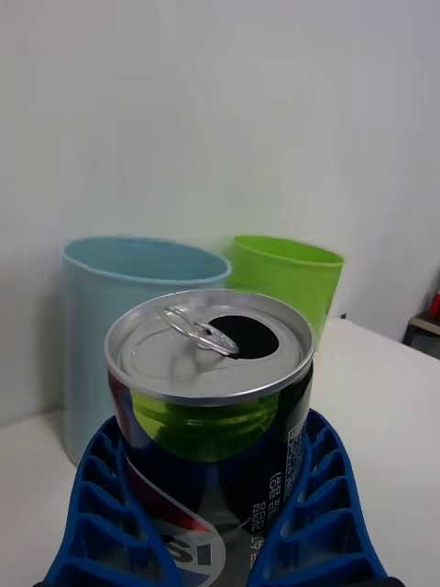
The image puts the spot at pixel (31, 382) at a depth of 16.7 inches.
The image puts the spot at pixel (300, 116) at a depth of 22.1 inches.
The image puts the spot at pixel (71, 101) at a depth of 13.6 inches.
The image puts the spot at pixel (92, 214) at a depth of 15.7 inches.
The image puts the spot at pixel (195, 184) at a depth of 18.8 inches.
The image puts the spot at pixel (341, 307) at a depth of 36.1 inches.
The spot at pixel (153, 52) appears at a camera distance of 14.9 inches.
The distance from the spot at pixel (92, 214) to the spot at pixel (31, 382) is 8.3 inches.
